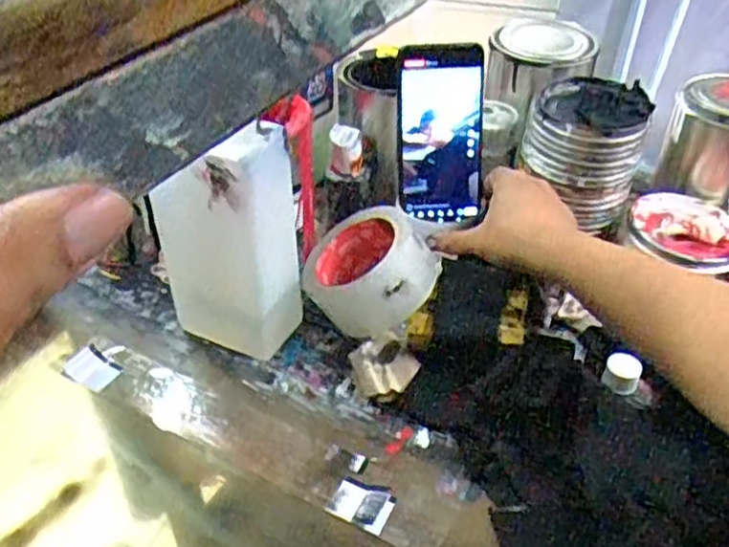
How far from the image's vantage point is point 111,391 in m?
0.565

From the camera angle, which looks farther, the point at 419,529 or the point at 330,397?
the point at 330,397

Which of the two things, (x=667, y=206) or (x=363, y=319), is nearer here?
(x=363, y=319)

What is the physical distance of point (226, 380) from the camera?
570 mm

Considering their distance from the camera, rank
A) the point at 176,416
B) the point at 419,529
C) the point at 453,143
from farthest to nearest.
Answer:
1. the point at 453,143
2. the point at 176,416
3. the point at 419,529

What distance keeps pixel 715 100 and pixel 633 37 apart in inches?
79.91

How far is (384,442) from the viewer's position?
525mm

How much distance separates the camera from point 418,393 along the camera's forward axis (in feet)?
1.779

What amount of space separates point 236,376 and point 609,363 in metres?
0.302

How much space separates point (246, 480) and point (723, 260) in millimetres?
433

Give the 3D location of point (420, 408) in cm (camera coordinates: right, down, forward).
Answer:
(4.3, 10.4, 53.6)

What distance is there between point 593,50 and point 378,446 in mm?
438

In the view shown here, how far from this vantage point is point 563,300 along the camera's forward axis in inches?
22.66

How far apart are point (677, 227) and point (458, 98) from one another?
22.1 cm

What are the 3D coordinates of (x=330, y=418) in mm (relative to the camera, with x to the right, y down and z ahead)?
(-26, 112, 539)

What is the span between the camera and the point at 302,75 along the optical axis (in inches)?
9.08

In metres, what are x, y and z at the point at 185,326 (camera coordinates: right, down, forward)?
(-0.155, 0.046, 0.602)

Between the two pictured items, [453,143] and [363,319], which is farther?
[453,143]

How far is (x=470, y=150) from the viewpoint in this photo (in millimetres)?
636

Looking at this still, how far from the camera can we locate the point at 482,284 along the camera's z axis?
0.573 metres

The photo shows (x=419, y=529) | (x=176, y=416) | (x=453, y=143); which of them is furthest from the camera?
(x=453, y=143)

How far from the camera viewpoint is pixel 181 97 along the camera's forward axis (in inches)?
7.59

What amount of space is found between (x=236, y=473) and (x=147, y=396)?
0.106m
